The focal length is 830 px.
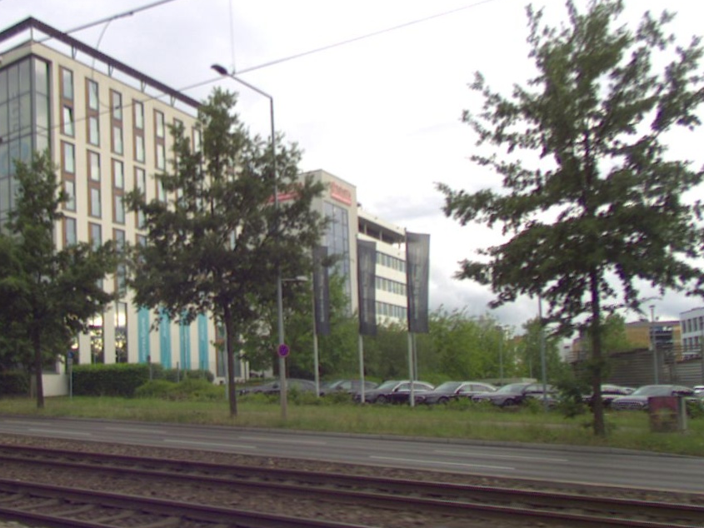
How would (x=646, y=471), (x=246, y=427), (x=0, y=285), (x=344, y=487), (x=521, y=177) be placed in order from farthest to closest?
1. (x=0, y=285)
2. (x=246, y=427)
3. (x=521, y=177)
4. (x=646, y=471)
5. (x=344, y=487)

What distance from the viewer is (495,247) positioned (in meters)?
24.2

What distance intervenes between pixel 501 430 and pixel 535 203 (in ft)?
20.9

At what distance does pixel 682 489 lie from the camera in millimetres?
12788

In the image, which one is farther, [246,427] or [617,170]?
[246,427]

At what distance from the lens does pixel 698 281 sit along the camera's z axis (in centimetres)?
2369

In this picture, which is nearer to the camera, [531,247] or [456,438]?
[531,247]

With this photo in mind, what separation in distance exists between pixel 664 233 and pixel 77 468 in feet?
52.3

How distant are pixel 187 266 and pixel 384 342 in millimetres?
45955

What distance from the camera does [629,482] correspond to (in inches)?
520

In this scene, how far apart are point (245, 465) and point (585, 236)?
11185mm

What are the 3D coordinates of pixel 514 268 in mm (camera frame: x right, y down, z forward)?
(3982, 168, 22532)

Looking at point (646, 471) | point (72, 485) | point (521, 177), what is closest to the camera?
point (72, 485)

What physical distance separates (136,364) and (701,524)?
57564 mm

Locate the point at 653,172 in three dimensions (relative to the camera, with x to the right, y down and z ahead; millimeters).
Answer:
(7513, -2180, 23775)

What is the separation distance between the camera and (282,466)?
13.4 metres

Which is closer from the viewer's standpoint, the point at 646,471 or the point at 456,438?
the point at 646,471

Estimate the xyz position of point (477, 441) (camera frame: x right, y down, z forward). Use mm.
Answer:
(3259, 4605, 22860)

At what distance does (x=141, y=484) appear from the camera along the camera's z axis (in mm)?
11011

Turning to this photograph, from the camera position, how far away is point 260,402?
41.0 meters

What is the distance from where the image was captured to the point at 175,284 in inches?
1088

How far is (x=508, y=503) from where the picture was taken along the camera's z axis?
10.4 metres

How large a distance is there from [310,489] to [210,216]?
22377 millimetres
